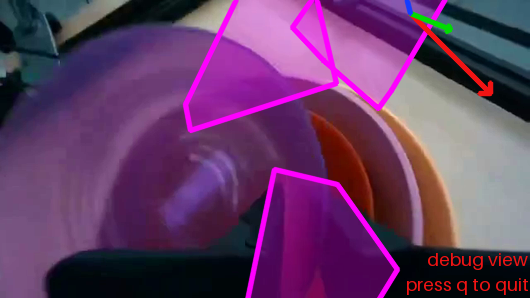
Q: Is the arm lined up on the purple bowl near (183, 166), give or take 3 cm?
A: No.
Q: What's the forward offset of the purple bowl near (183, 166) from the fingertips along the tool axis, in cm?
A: 3.2
